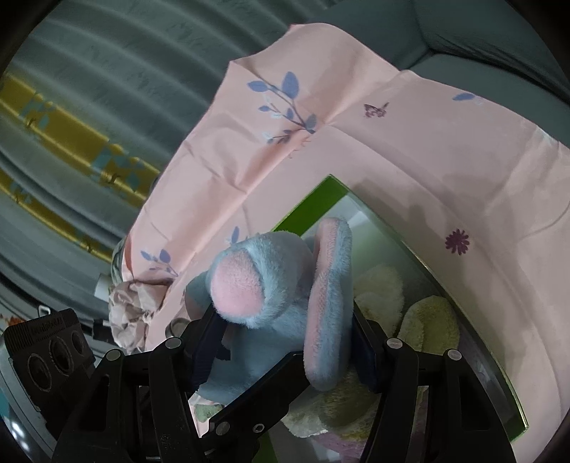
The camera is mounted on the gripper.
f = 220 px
**Question:** Give me the depth of the spot at 115,232.
**Answer:** 913 millimeters.

**Question:** How far does the spot at 170,89 lie from the point of view of this shot?
**Answer:** 646 millimeters.

**Question:** If I'm looking through this camera, how far away is the spot at 224,90?
**Answer:** 409 millimeters.

**Question:** Say the depth of the spot at 425,164.
**Answer:** 218 millimeters.

**Question:** Find the distance between the spot at 112,134 and the camera.
**Answer:** 680 millimeters.

**Question:** How far is the spot at 133,259 from me, looking through this camera?
**Answer:** 628 millimeters.

**Question:** Between the spot at 211,407 and the spot at 133,259, how far is it?
**Answer:** 585 millimeters.

